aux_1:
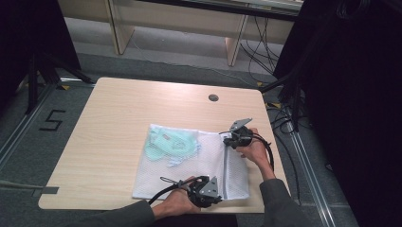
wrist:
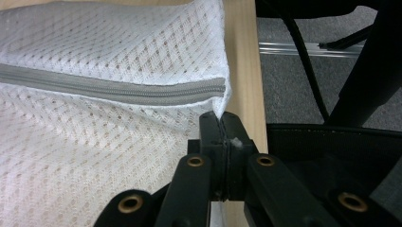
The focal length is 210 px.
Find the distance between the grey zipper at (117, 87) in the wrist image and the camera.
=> Looks like 142 mm.
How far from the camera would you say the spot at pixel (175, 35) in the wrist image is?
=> Approximately 152 mm.
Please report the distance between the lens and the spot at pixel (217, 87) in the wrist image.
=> That's 131 mm.
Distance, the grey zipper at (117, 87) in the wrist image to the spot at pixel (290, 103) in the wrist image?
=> I get 956 mm.
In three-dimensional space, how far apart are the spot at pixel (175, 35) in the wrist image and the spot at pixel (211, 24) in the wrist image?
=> 28 mm
